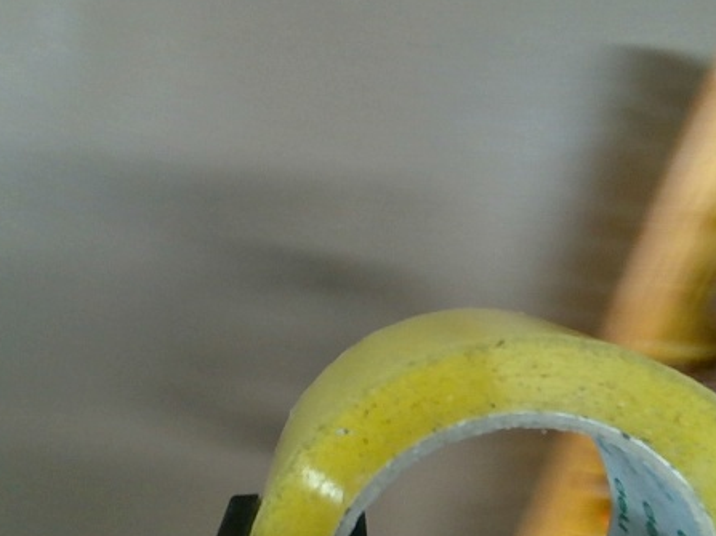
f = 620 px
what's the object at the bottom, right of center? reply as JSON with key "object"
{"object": "roll of yellowish tape"}
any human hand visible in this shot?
No, there's no human hand in view.
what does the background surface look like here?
It's a plain, blurry grey surface with some soft shadows on it.
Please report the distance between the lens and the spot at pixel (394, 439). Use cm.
10.9 centimetres
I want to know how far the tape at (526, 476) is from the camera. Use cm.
32.4 centimetres
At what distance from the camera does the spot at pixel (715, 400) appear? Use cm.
11.3 centimetres
